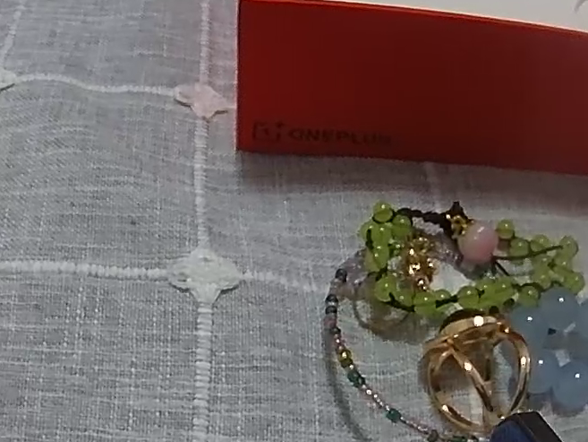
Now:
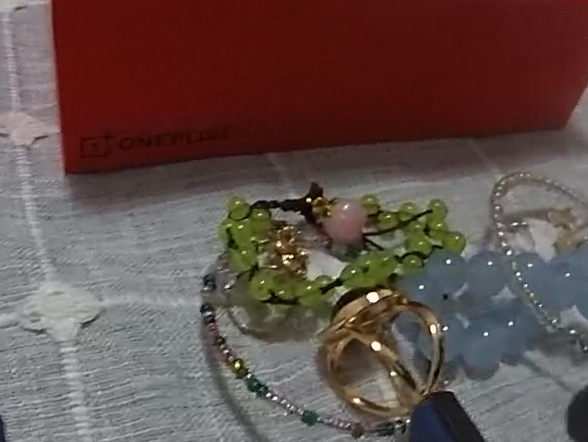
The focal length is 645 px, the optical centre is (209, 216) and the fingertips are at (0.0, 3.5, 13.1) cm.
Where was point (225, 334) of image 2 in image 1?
[342, 325]
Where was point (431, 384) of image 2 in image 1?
[516, 410]
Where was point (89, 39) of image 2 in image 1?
[271, 40]
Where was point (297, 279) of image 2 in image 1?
[418, 288]
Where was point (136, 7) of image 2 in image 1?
[318, 18]
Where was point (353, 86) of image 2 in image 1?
[514, 115]
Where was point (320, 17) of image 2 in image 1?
[493, 49]
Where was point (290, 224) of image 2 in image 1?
[427, 235]
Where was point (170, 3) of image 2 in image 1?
[350, 18]
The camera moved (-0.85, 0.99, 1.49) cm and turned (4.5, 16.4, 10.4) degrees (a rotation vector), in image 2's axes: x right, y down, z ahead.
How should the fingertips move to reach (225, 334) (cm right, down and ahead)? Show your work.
Same point in image 1: (342, 325)
Lens distortion: too large to triangulate
Depth by eye ≈ 13.7 cm
Right of the camera = (x - centre x) × depth / focal length = (225 - 209) × 13.7 / 645 = 0.3 cm
Down from the camera = (y - centre y) × depth / focal length = (334 - 216) × 13.7 / 645 = 2.5 cm
Offset = (right, down, depth) - fingertips = (0.3, 2.5, 13.7) - (0.0, 3.5, 13.1) = (0.3, -1.0, 0.6) cm
Would closing now pinch that exact spot? maybe
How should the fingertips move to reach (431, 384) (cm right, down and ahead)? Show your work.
Same point in image 1: (516, 410)
Lens distortion: too large to triangulate
Depth by eye ≈ 13.1 cm
Right of the camera ≈ 4.8 cm
Down from the camera ≈ 3.6 cm
Offset = (right, down, depth) - fingertips = (4.8, 3.6, 13.1) - (0.0, 3.5, 13.1) = (4.8, 0.1, 0.0) cm
Would closing now pinch that exact spot? maybe
